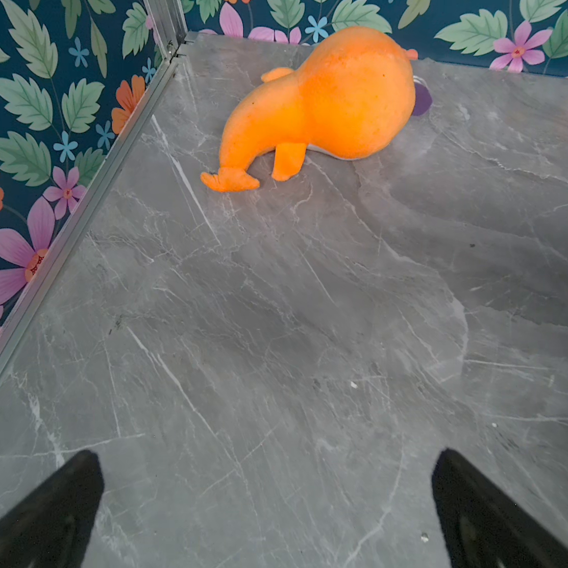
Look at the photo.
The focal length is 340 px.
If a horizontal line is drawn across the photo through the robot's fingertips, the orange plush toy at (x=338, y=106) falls above it.
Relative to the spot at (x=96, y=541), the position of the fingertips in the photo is higher.
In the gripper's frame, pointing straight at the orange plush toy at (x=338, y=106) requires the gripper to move up.
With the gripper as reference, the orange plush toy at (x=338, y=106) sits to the right.
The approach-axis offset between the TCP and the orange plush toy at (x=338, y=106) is 0.284 metres.
